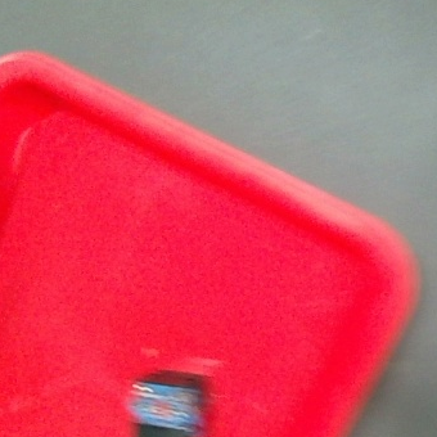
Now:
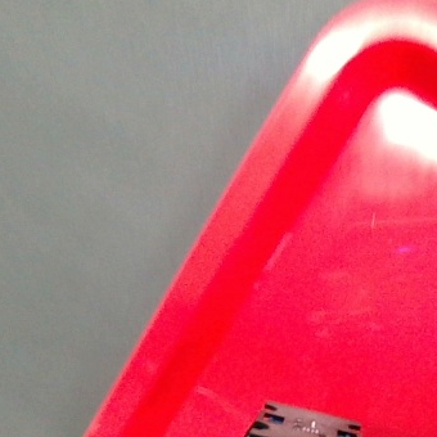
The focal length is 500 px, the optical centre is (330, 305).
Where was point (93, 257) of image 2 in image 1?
out of view
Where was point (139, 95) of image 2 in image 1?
out of view
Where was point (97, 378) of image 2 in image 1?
out of view
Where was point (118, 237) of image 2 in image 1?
out of view
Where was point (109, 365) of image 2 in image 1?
out of view
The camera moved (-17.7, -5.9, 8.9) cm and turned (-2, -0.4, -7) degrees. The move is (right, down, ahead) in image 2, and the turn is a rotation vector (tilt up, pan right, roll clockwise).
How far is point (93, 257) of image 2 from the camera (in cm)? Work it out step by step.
In image 1: out of view, so can't triangulate
Depth by eye ≈ 24.0 cm
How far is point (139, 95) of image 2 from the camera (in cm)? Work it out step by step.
In image 1: out of view, so can't triangulate
Depth by eye ≈ 22.4 cm
